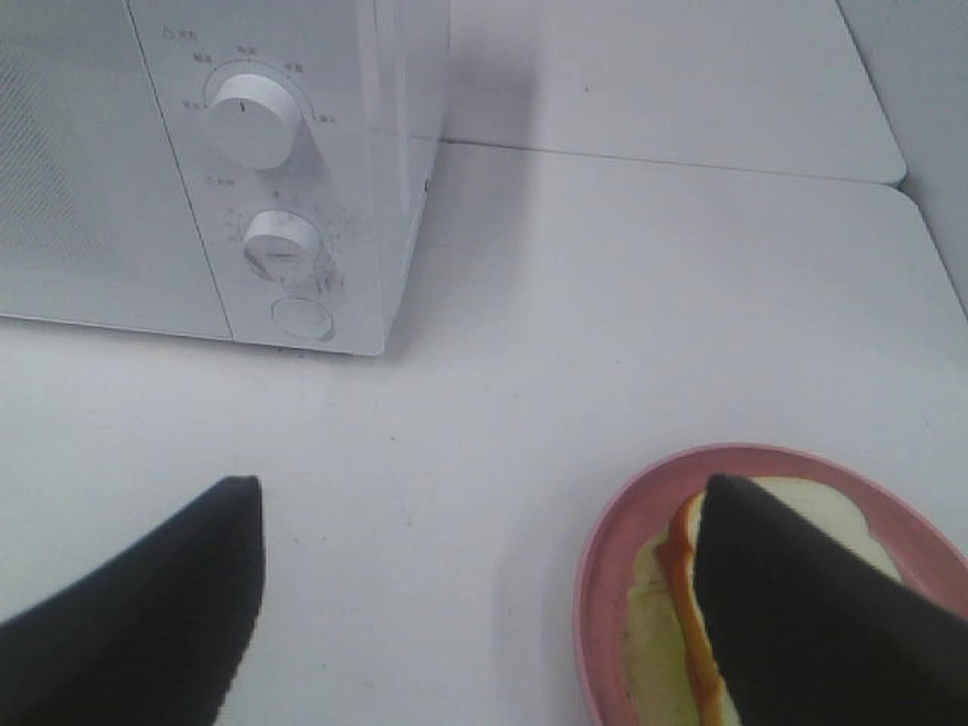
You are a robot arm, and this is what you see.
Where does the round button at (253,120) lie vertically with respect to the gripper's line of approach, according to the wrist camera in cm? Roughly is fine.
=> Just 4 cm up.
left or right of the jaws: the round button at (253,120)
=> Easy: left.
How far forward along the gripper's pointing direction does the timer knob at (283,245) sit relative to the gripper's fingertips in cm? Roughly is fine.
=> About 26 cm along the axis.
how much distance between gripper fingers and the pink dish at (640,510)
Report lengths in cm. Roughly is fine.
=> 29 cm, roughly.
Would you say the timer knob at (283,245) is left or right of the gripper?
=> That's left.
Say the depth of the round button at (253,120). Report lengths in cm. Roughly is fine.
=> It's 32 cm away.
